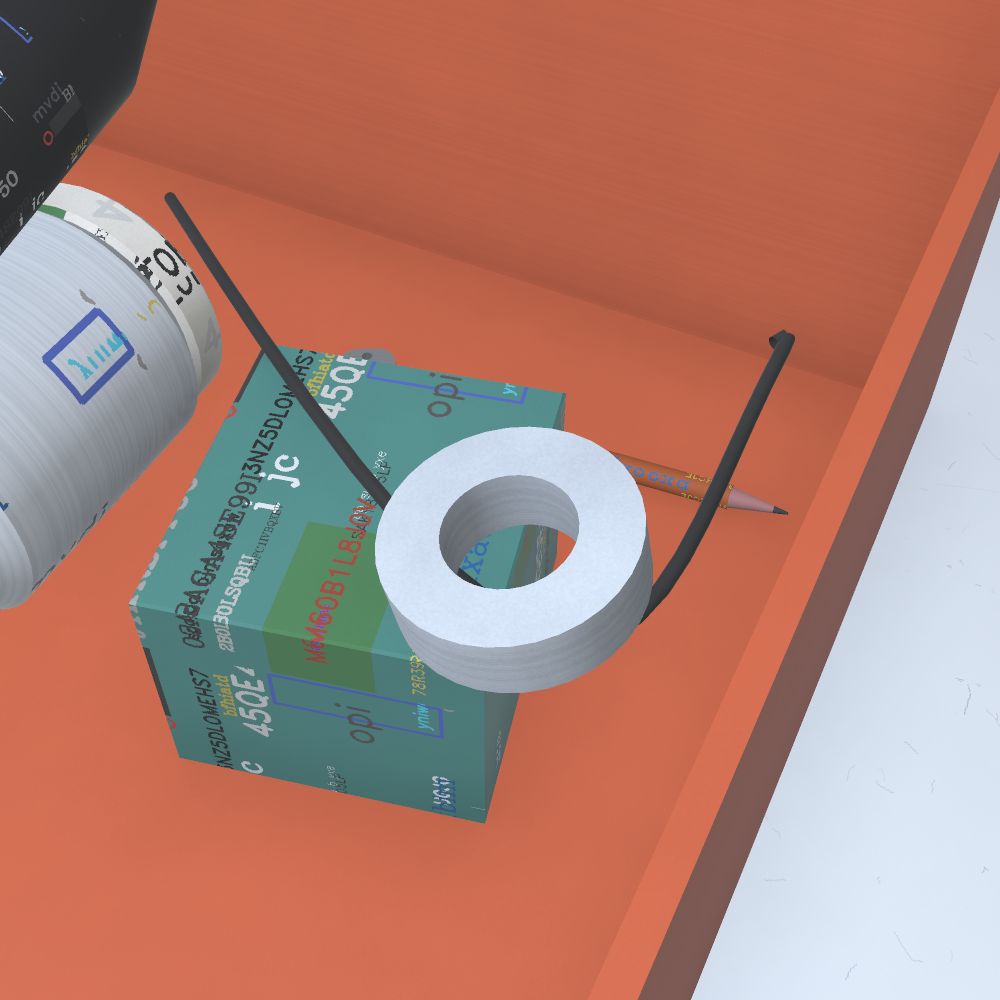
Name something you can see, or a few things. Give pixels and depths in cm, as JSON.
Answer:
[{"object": "box", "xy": [307, 599], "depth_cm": 34.5}]

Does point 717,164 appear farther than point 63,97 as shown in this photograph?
Yes

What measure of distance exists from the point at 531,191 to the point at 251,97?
0.411 ft

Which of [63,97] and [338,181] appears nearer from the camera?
[63,97]

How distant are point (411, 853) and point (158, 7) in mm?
350

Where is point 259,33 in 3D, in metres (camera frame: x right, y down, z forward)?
(-0.093, -0.180, 0.521)

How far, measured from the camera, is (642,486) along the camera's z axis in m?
0.475

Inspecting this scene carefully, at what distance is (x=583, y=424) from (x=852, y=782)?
163 mm

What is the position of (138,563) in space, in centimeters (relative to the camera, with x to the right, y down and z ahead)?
(-12.0, 2.1, 45.1)

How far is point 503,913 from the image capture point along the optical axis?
370mm

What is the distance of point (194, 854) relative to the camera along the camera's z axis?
38.2 cm

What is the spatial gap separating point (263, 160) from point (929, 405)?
0.944 ft

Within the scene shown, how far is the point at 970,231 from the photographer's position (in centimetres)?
32.3

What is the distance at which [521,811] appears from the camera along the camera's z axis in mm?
391

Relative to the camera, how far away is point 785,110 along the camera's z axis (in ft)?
1.452

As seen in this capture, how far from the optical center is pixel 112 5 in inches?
13.14

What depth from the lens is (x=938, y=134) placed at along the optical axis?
1.392 ft

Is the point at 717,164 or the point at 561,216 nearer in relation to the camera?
the point at 717,164
